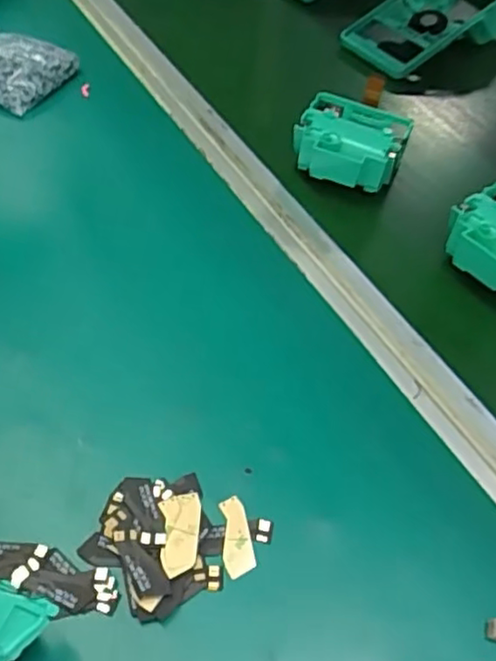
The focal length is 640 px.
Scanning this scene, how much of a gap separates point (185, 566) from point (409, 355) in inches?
6.90

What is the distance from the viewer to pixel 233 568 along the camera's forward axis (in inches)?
11.25

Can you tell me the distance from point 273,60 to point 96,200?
44.6 cm

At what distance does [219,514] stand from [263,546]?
0.025 m

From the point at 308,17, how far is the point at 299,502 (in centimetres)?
56.4

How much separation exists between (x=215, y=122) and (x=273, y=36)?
0.325 m

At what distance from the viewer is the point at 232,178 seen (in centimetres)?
46.4

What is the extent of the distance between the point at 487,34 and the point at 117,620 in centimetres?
57.9

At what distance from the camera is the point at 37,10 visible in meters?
0.607

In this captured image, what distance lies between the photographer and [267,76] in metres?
0.850

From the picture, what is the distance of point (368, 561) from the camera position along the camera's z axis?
0.962ft

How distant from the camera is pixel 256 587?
282mm

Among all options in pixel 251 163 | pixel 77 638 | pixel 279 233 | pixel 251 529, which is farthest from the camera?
pixel 251 163

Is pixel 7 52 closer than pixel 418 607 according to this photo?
No

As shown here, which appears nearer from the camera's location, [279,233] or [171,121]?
[279,233]

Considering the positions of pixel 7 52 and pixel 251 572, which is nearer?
pixel 251 572

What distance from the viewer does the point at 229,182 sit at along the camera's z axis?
463 mm

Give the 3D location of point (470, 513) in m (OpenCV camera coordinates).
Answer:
(0.109, 0.090, 0.316)

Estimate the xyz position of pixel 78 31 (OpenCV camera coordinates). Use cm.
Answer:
(-15.5, -27.2, 59.4)

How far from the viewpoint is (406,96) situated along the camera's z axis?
565mm

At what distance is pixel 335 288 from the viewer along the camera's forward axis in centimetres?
39.7

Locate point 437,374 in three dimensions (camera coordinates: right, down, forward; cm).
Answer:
(10.7, 2.5, 36.5)

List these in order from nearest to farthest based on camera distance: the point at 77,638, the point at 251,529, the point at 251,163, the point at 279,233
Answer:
the point at 77,638 < the point at 251,529 < the point at 279,233 < the point at 251,163
